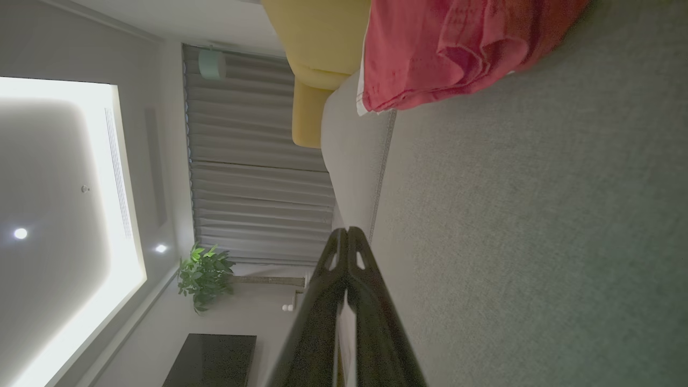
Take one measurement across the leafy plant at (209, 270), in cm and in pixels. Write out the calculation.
Physical size: about 75.1 cm
Endpoints: (183, 294), (228, 254)
Size in pixels = sqrt((228 - 183)^2 + (294 - 254)^2) = 60 px
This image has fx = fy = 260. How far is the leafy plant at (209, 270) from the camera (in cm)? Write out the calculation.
Depth = focal length * physical size / size in pixels = 260 * 75.1 / 60 = 325.4 cm
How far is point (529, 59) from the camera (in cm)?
13.0
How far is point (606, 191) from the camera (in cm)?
10.6
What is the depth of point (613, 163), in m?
0.104
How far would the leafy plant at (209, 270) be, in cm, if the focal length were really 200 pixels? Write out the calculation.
Depth = focal length * physical size / size in pixels = 200 * 75.1 / 60 = 250.3 cm
